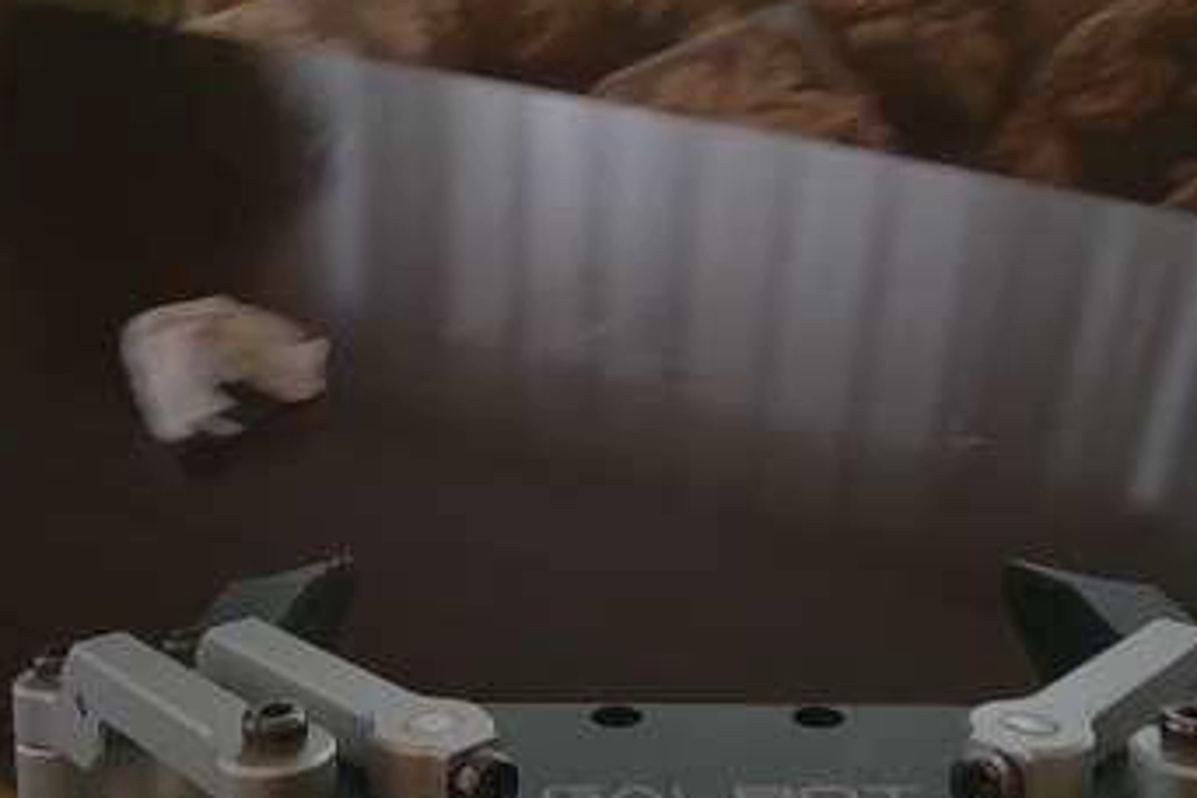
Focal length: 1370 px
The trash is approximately 4.1cm in width.
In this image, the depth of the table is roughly 45.1cm.
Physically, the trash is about 5.8cm in length.
